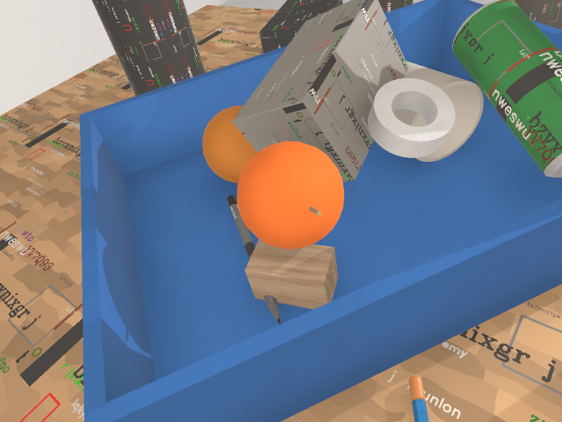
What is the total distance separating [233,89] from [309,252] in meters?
0.219

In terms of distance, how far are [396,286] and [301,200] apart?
0.230 feet

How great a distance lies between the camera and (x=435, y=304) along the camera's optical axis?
0.682 ft

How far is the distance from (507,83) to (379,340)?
206 mm

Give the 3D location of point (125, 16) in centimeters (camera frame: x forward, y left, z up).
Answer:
(39.5, 15.2, 18.9)

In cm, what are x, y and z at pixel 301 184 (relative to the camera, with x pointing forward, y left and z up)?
(22.6, -1.1, 1.5)

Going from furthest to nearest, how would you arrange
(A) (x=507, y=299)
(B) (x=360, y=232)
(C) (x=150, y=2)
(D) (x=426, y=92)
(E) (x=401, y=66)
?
(C) (x=150, y=2)
(E) (x=401, y=66)
(B) (x=360, y=232)
(D) (x=426, y=92)
(A) (x=507, y=299)

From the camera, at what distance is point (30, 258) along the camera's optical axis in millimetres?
358

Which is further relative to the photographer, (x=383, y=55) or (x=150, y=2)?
(x=150, y=2)

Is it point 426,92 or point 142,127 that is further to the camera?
point 142,127

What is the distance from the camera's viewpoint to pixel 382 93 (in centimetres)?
28.6

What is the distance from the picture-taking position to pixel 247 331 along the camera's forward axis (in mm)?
266

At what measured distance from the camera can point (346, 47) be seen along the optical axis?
282 mm

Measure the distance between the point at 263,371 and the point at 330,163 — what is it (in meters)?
0.122

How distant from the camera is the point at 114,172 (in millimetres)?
381

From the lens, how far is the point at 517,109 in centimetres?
28.2

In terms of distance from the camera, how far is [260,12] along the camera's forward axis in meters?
0.731
